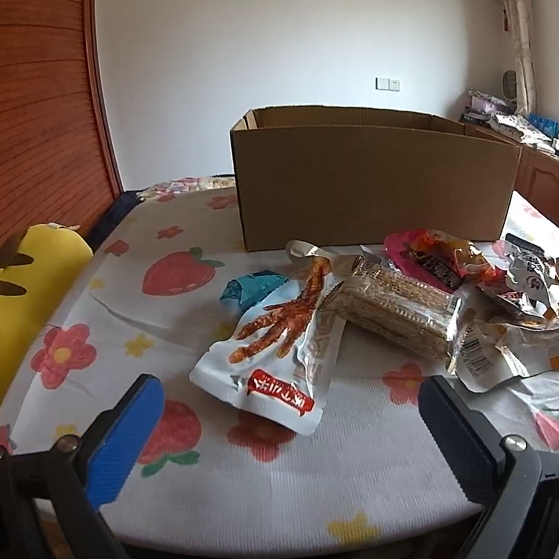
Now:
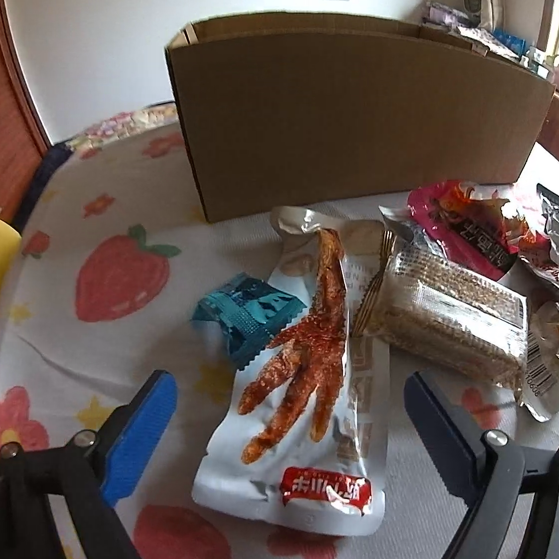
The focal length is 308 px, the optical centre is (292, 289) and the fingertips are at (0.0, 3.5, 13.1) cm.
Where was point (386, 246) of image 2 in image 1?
[356, 264]
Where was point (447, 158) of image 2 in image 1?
[434, 216]
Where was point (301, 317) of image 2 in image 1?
[291, 300]
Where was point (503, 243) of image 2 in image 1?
[455, 270]
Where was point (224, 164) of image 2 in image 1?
[261, 211]
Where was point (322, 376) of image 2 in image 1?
[293, 324]
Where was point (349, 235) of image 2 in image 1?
[338, 263]
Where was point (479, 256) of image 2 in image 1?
[435, 279]
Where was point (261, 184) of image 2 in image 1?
[285, 227]
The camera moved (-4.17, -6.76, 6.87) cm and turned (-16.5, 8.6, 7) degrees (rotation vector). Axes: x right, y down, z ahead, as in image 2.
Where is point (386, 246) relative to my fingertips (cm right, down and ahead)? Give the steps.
Match in image 1: (356, 264)
Lens distortion: small
With the camera's turn undone = (356, 264) rotated by (16.5, -8.6, -7) degrees = (302, 166)
Shift in x = 302 - 386 = -84 px
Pixels from centre = 302 - 292 = 10 px
Depth = (focal length * move right - pixels from centre * move ahead) / shift = (308 * (-4.17) - 10 * 6.87) / (-84) = (-1284.36 - 68.7) / (-84) = -1353.06 / (-84) = 16.1 cm
Right of the camera ≈ 5.1 cm
Down from the camera ≈ -2.3 cm
Offset = (right, down, depth) - fingertips = (5.1, -2.3, 16.1) - (0.0, 3.5, 13.1) = (5.1, -5.8, 3.0) cm
Between the fingers? no
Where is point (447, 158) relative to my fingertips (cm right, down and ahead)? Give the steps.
Match in image 1: (434, 216)
Lens distortion: too large to triangulate
Depth by eye ≈ 20.0 cm
Right of the camera ≈ 12.0 cm
Down from the camera ≈ -10.2 cm
Offset = (right, down, depth) - fingertips = (12.0, -10.2, 20.0) - (0.0, 3.5, 13.1) = (12.0, -13.7, 6.9) cm
Between the fingers? no
